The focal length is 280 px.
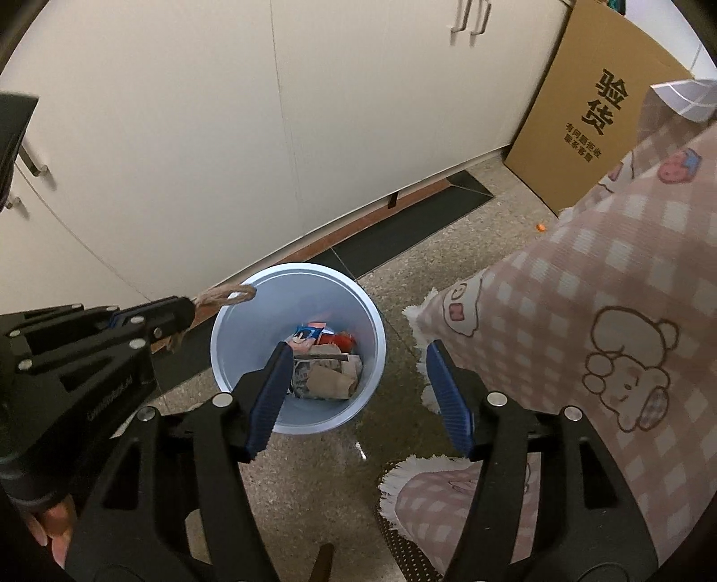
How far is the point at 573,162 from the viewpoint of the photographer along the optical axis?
67.3 centimetres

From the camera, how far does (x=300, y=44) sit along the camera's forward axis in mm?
264

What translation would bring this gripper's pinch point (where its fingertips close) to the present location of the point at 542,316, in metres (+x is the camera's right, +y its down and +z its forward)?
(0.101, -0.013, 0.001)

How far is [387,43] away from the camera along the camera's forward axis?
1.062ft

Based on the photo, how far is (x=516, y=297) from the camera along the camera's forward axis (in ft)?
0.492

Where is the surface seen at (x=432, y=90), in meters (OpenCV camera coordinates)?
(0.148, -0.384, 0.467)

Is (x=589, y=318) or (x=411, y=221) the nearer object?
(x=589, y=318)

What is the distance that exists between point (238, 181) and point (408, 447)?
2.039 ft

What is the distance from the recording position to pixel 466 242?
76.0 cm

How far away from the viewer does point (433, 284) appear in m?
0.693

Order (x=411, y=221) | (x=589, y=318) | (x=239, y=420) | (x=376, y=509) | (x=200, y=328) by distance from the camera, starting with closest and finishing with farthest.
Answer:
1. (x=239, y=420)
2. (x=589, y=318)
3. (x=376, y=509)
4. (x=200, y=328)
5. (x=411, y=221)

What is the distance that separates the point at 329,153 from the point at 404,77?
0.677 feet

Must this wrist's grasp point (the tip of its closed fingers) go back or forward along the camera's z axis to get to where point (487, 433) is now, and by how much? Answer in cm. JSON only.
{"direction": "back", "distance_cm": 6.6}

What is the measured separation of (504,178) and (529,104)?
32.0 centimetres

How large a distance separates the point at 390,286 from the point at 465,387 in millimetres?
604

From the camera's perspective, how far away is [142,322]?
0.096m

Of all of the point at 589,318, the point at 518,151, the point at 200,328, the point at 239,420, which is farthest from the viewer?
the point at 518,151

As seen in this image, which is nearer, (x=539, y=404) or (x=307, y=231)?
(x=539, y=404)

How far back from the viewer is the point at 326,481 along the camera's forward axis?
46.9cm

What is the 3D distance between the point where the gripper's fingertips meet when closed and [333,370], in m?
0.401

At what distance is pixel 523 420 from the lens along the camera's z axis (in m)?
0.062

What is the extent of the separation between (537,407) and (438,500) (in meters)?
0.110

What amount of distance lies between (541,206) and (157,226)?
3.767ft

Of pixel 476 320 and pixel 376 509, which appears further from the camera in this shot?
pixel 376 509

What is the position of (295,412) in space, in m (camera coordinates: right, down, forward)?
(-0.116, 0.245, 0.437)

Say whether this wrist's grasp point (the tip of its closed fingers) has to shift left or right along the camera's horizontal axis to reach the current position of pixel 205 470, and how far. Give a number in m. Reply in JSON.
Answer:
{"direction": "left", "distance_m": 0.038}

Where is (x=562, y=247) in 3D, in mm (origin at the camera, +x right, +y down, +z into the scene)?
(106, -14, 117)
